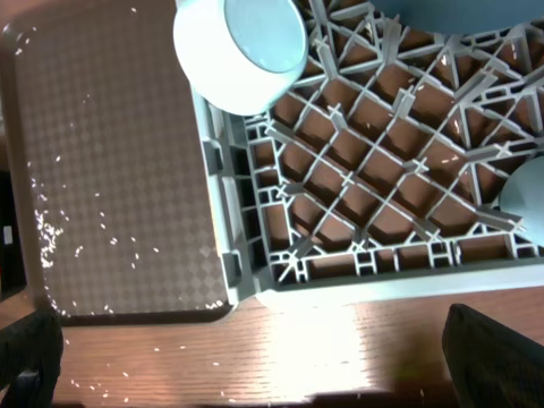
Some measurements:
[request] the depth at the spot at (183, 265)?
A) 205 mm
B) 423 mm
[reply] B) 423 mm
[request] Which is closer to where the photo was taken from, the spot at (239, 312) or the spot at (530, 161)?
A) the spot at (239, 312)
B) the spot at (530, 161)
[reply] B) the spot at (530, 161)
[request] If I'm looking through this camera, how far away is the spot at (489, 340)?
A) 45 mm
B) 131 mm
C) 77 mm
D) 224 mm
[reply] C) 77 mm
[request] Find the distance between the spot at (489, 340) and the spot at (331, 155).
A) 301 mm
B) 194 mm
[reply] A) 301 mm
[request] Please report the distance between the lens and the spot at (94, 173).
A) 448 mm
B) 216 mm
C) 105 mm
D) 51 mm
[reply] A) 448 mm
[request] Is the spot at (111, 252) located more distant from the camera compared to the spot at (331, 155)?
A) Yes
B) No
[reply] A) Yes
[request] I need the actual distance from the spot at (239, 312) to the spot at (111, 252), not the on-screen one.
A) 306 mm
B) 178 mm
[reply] B) 178 mm
